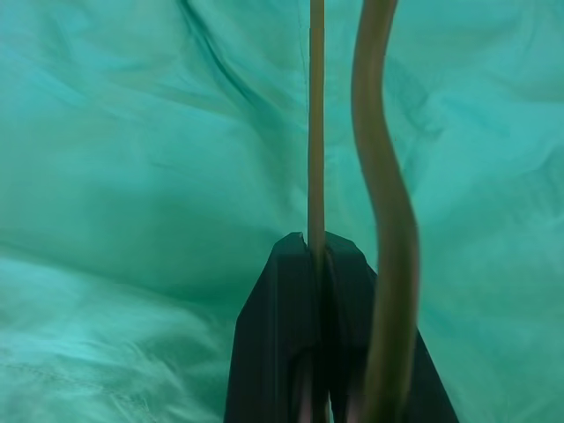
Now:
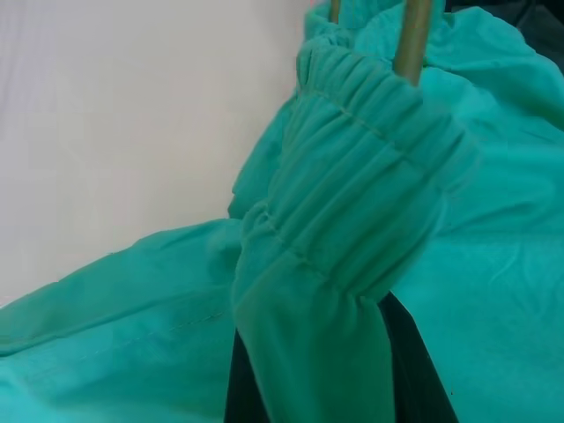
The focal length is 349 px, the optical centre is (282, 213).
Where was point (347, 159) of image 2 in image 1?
out of view
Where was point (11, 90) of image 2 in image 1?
out of view
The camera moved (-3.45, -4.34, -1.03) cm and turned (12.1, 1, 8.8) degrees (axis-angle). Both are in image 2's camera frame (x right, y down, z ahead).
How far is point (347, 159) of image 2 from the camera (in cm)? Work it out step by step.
Same point in image 1: out of view, so can't triangulate
Depth ≈ 6.5 cm
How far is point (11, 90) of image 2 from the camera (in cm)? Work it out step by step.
Same point in image 1: out of view, so can't triangulate
Depth ≈ 31.1 cm
